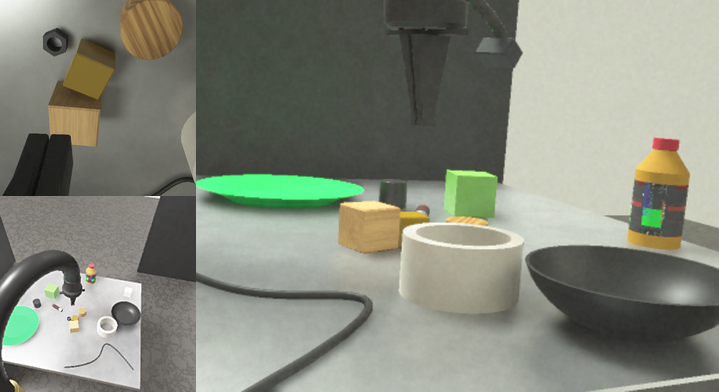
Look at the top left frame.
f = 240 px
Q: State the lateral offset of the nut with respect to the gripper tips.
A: left: 26 millimetres
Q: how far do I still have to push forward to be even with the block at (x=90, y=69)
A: about 91 millimetres
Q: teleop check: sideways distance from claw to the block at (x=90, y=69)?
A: right: 10 millimetres
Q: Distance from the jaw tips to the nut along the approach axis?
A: about 120 millimetres
